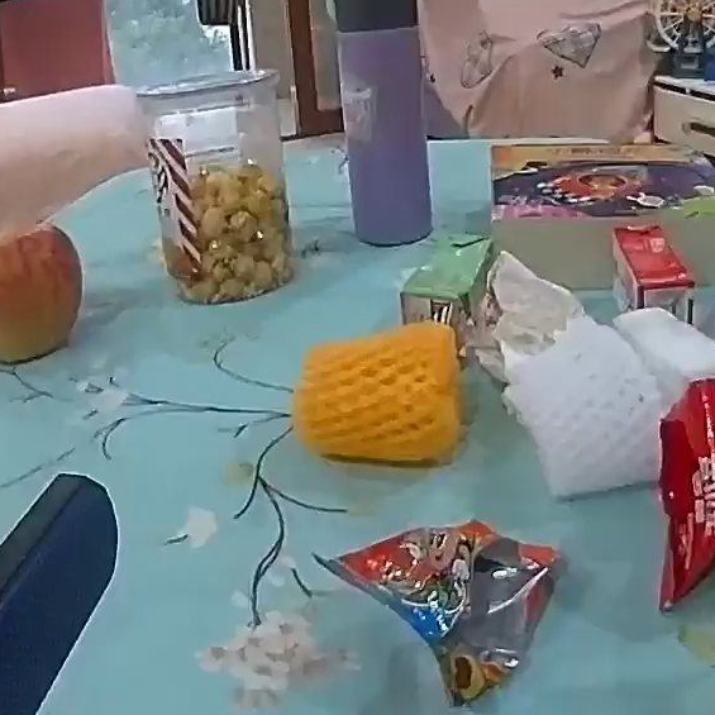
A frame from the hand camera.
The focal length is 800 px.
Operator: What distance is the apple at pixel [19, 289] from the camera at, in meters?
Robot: 0.469
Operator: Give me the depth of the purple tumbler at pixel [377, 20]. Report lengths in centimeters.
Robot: 57.0
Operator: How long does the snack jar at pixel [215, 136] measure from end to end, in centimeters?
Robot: 16.0
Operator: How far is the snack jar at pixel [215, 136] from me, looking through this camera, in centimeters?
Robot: 52.9
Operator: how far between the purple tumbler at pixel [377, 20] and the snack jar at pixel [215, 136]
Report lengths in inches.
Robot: 5.8
